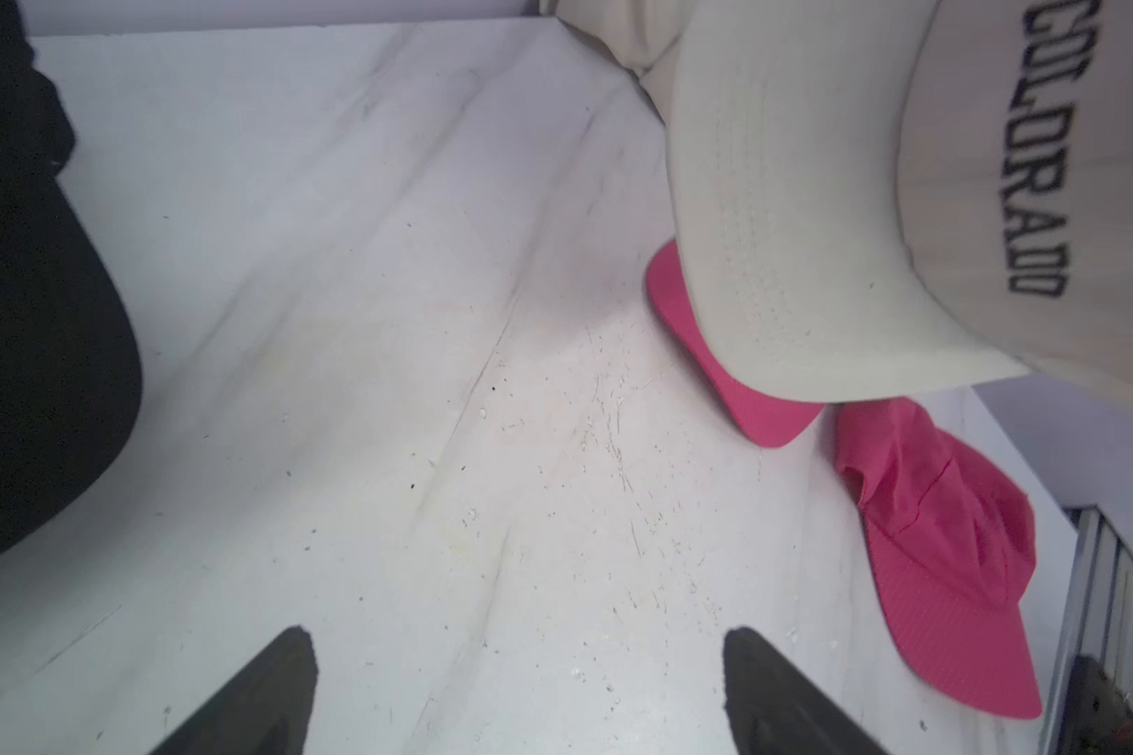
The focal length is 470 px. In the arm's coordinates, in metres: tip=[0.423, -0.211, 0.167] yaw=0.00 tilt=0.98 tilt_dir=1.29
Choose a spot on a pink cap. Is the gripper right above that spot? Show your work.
Pink cap: at (950, 532)
Spot straight below the gripper: (405, 643)
Error right in the image ≈ 0.398 m
Error up in the image ≈ 0.067 m
Image right, in the arm's axes = (cos(yaw), sin(yaw)) = (cos(0.00), sin(0.00)) = (1.000, 0.000)
Image up, in the arm's axes = (-sin(yaw), cos(yaw)) = (0.000, 1.000)
Move = error right * image right + error up * image up = 0.398 * (1.000, 0.000) + 0.067 * (0.000, 1.000) = (0.398, 0.067) m
Target = tip + move = (0.423, -0.211) + (0.398, 0.067) = (0.821, -0.144) m
Length of the move = sqrt(0.398^2 + 0.067^2) = 0.404 m
Lined up (within 0.02 m)? 0.404 >= 0.02, so no
